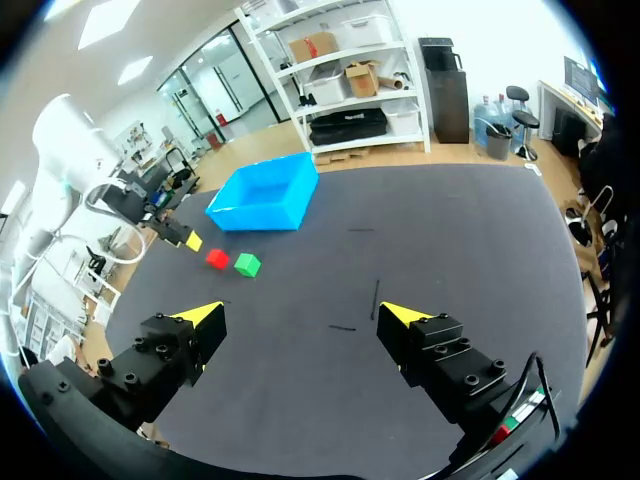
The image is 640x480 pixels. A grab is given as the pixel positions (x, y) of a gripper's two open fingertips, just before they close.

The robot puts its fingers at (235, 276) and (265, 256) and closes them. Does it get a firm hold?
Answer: Yes

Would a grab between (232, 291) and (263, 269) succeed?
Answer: No

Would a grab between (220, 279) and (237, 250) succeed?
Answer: No

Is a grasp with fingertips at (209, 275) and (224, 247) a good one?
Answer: Yes

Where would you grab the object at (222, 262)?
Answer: [[211, 271], [228, 251]]

